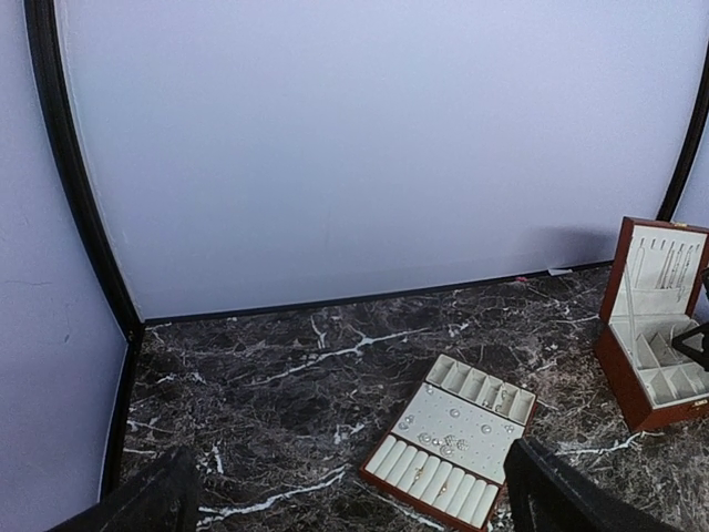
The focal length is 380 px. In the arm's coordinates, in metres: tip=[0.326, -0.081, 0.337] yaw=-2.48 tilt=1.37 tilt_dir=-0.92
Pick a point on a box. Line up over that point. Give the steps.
Box: pixel (439, 459)
Going straight down, the gripper lands: below the image
Gap right in the image ≈ 0.110 m
Gap up in the image ≈ 0.145 m
Image right, in the arm's axes = (cos(yaw), sin(yaw)) = (cos(-2.48), sin(-2.48)) = (-0.789, -0.614)
Image up, in the arm's axes = (-sin(yaw), cos(yaw)) = (0.614, -0.789)
Move = gap right * image right + gap up * image up = 0.110 * (-0.789, -0.614) + 0.145 * (0.614, -0.789) = (0.002, -0.182) m
Goal = tip + move = (0.326, -0.081) + (0.002, -0.182) = (0.328, -0.263) m
Distance to move = sqrt(0.002^2 + (-0.182)^2) = 0.182 m
Lined up before moving (within 0.02 m)? 0.182 >= 0.02, so no
